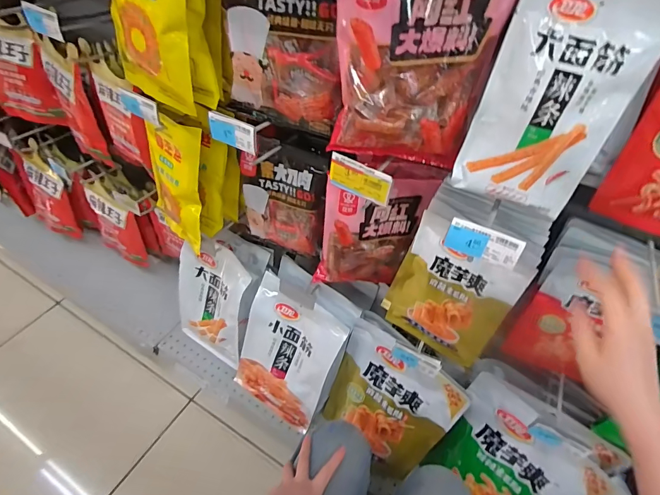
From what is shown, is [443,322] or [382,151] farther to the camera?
[443,322]

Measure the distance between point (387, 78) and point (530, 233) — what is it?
0.995 feet

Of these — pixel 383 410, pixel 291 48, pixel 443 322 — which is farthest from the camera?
pixel 383 410

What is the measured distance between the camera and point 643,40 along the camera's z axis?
0.359 metres

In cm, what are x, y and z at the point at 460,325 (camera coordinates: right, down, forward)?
(21.0, 12.6, 61.1)

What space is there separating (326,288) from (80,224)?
0.904 m

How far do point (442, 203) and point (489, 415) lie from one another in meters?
0.433

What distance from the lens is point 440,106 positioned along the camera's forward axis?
0.462 meters

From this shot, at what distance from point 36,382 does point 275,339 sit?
3.872ft

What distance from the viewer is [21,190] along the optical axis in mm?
1222

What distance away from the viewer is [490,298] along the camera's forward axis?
0.559 m

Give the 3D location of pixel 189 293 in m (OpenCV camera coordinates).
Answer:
(-0.362, 0.118, 0.972)

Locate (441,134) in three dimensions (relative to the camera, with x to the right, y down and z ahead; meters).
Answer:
(0.138, -0.139, 0.470)

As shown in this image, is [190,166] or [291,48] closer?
[291,48]

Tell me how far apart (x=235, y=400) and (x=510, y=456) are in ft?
2.165

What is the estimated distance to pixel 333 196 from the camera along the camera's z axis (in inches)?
23.92

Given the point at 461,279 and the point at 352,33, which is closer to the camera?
the point at 352,33

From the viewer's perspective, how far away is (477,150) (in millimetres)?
451

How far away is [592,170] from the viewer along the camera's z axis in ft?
1.649

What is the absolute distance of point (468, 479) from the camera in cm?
77.5

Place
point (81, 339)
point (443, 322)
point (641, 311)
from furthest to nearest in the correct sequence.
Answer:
point (81, 339) > point (443, 322) > point (641, 311)

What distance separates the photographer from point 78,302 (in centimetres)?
135.9

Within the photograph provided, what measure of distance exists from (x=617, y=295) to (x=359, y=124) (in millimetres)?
325
